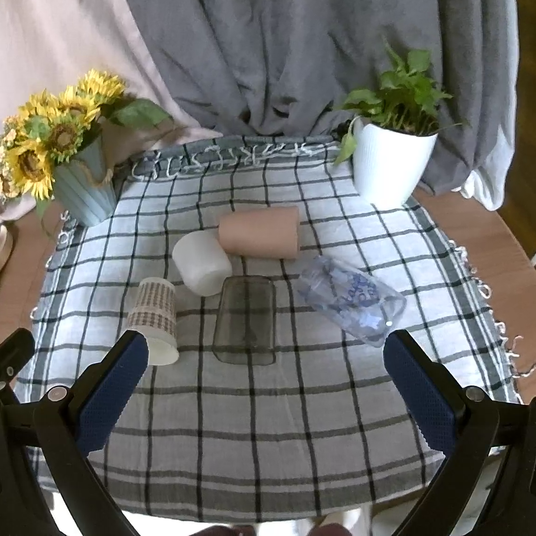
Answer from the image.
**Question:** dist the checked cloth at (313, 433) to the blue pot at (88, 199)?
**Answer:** Just about 50.1cm.

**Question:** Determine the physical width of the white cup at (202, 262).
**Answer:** Close to 6.2cm.

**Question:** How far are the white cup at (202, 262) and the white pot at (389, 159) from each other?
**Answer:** That's roughly 30.7cm.

